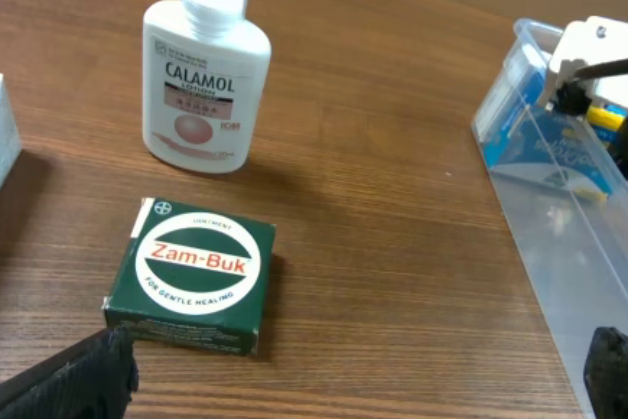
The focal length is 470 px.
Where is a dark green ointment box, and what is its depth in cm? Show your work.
Location: (186, 296)
Edges: (122, 263), (266, 287)
Apparent size = √((266 - 122)² + (287 - 263)²) = 146 px
True size ≈ 6.4 cm
Depth = focal length · true size / apparent size = 470 · 6.4 / 146 = 20.6 cm
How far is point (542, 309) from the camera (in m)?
0.305
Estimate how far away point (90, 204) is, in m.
0.248
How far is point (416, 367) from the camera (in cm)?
24.9
